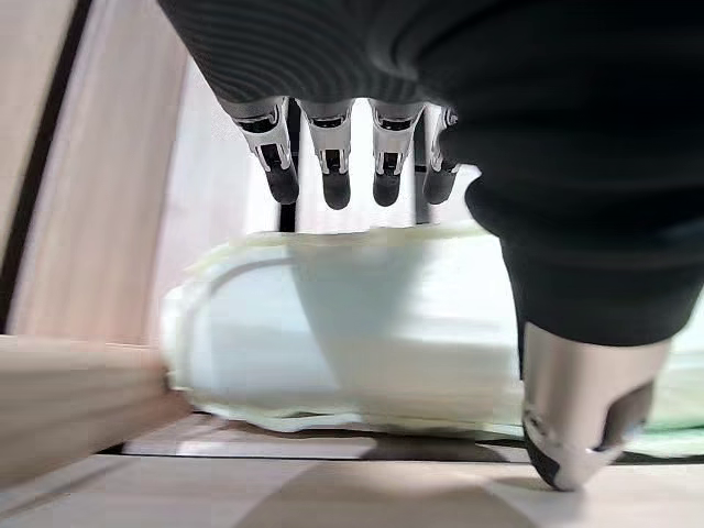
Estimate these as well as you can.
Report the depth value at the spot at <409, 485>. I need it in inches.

Its depth is about 3.2 in.

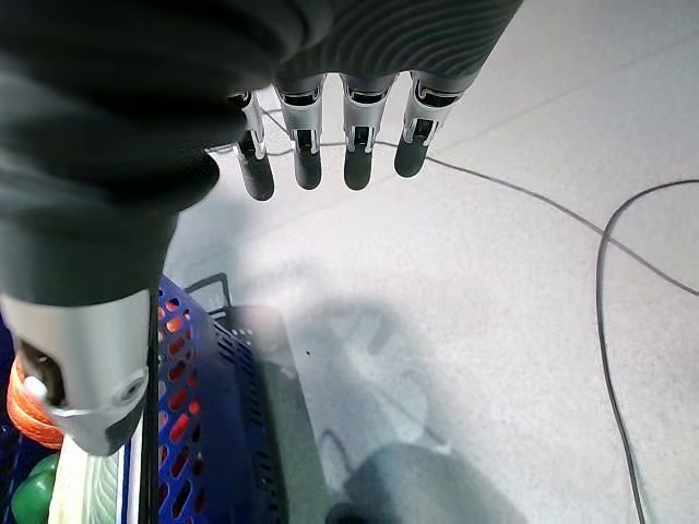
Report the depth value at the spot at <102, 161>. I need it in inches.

Its depth is about 1.9 in.

